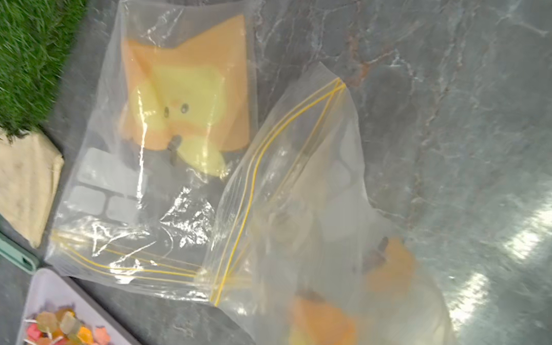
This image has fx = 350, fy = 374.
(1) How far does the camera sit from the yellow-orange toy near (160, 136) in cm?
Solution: 29
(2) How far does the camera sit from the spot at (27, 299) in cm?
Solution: 39
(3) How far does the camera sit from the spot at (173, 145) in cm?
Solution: 29
